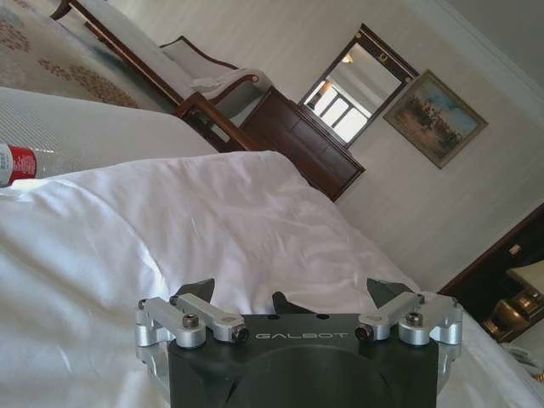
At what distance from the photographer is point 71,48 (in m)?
2.730

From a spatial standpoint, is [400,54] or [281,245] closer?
[281,245]

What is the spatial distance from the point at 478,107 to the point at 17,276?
390.0cm

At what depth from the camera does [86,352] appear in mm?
238

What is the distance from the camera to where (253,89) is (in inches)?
121.65

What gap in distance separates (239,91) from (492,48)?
242.5 centimetres

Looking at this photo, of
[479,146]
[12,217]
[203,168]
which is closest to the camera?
[12,217]

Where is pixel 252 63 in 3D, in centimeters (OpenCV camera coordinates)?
(-22.2, -153.6, 353.5)

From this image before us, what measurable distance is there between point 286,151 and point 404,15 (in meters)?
1.759

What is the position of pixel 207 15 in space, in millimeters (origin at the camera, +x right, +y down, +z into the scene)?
(-697, -2034, 3510)

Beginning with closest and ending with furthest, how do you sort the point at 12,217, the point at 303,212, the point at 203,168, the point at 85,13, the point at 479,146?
the point at 12,217, the point at 203,168, the point at 303,212, the point at 85,13, the point at 479,146

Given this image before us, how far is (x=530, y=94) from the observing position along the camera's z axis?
10.458 ft

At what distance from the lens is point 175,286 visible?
0.344m

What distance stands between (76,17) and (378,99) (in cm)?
335.7

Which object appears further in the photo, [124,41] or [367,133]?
[367,133]

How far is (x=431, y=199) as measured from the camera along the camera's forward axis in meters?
3.510

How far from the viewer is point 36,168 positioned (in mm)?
530

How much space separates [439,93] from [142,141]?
316.6 centimetres

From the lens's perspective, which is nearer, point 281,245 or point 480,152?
point 281,245

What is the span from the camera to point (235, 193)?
0.709 metres

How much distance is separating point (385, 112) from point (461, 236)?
60.57 inches

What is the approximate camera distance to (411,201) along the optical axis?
3.546 metres

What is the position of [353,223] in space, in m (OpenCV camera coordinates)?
(0.870, 0.162, 3.682)
